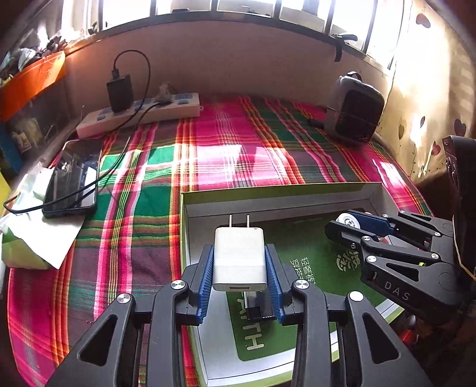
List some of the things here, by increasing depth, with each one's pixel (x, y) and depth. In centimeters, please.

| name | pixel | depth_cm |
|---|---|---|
| green cardboard box | [229, 350] | 10.0 |
| black plastic part | [258, 307] | 11.6 |
| black power adapter | [120, 89] | 23.3 |
| black portable speaker | [355, 107] | 25.0 |
| white power strip | [182, 105] | 27.9 |

